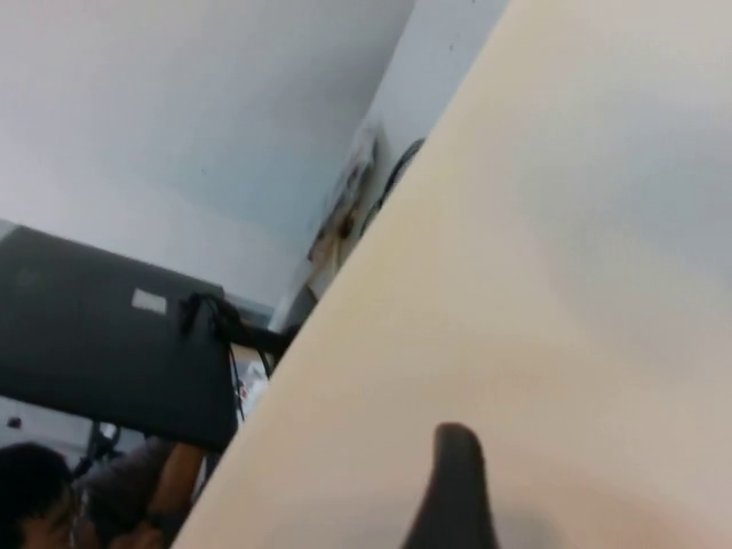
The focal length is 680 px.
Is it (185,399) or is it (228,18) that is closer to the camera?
(185,399)

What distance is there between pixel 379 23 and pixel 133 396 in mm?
835

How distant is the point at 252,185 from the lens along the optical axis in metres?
1.357

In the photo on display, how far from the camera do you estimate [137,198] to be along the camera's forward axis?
134.9cm

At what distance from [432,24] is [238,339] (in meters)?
0.447

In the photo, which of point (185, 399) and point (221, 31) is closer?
point (185, 399)

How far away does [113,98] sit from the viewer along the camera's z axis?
1229mm

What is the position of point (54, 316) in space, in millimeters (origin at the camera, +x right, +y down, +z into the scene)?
(-311, 24, 703)

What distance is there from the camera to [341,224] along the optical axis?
0.871 meters

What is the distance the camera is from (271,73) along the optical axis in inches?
48.44

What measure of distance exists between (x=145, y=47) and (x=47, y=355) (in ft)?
2.407

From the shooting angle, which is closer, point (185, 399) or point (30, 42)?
point (185, 399)

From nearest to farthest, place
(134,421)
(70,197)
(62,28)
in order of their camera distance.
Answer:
(134,421) < (62,28) < (70,197)

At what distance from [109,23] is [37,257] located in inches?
20.90

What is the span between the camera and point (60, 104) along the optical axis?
1225mm

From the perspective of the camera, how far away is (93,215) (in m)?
1.360

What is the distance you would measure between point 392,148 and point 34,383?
45.6cm

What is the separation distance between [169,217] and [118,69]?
0.985 feet

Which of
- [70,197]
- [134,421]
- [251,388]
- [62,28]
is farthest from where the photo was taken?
[70,197]

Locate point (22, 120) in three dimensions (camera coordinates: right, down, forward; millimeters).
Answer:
(-602, -307, 1234)

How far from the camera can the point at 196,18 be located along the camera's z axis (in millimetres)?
1165

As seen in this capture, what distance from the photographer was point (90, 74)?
1201 millimetres

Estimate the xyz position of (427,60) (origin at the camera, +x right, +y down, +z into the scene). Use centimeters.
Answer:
(7.7, -26.9, 79.7)
